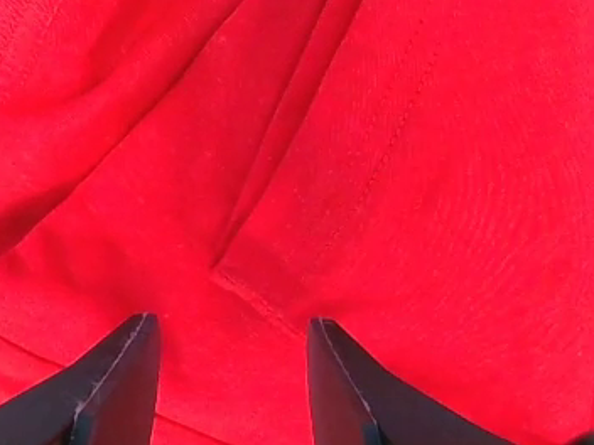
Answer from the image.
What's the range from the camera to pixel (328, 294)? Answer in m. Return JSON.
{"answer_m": 0.170}
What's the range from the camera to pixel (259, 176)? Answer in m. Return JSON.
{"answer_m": 0.161}
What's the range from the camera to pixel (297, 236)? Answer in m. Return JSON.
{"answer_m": 0.165}
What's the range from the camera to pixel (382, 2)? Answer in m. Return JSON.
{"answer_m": 0.144}
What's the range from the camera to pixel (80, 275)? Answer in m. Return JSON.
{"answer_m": 0.171}
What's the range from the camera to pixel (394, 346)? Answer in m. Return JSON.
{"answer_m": 0.175}
